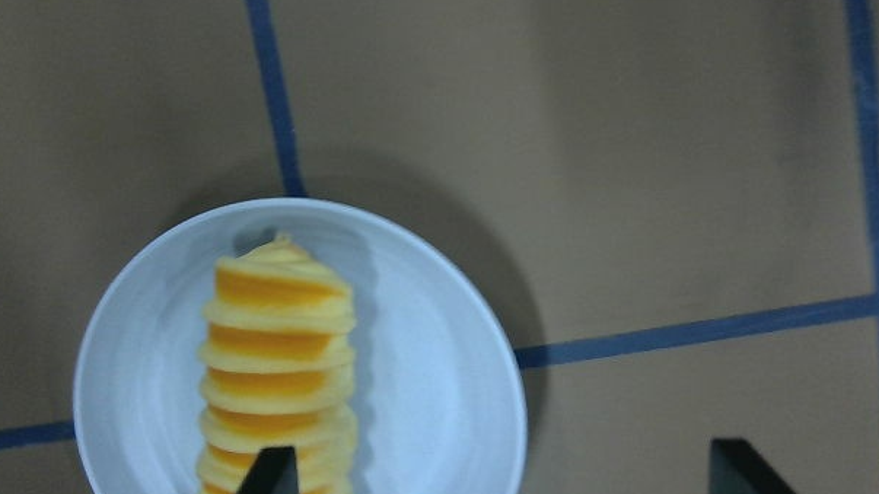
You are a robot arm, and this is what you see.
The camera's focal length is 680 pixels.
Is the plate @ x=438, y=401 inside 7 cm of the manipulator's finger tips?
No
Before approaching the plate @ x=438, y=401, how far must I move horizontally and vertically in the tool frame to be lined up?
Left 1.7 cm; down 4.6 cm
